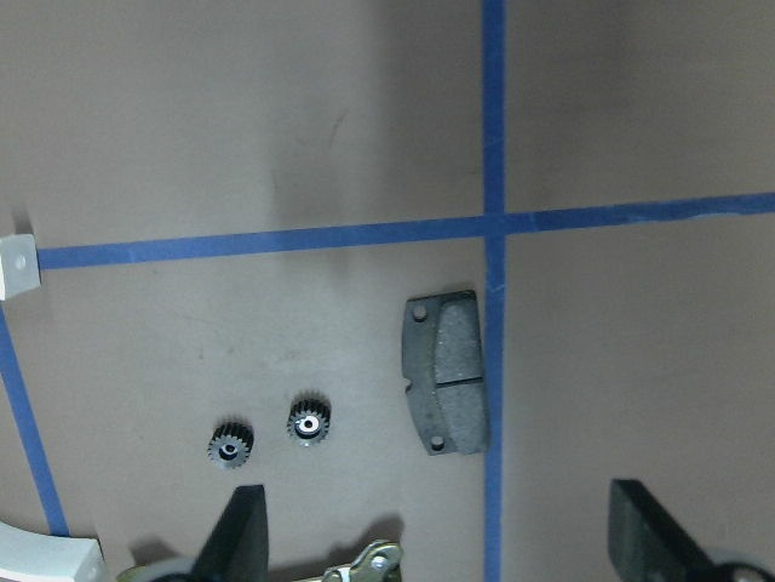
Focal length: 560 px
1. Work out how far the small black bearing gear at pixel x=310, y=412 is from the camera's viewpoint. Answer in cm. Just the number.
28.5
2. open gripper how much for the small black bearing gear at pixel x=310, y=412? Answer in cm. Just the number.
2.2
